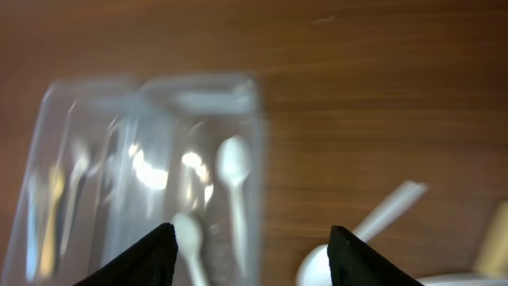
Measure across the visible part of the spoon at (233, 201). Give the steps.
True size ~ 13.7 cm
Edge pixels: (233, 137), (233, 249)
Size in the image = 249 - 137 = 112 px
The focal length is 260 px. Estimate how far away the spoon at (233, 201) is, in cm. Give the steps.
Depth = focal length * true size / size in the image = 260 * 13.7 / 112 = 31.8 cm
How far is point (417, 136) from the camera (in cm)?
28.3
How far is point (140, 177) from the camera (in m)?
0.36
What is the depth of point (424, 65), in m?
0.30
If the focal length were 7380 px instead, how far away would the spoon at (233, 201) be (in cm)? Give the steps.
Depth = focal length * true size / size in the image = 7380 * 13.7 / 112 = 902.7 cm
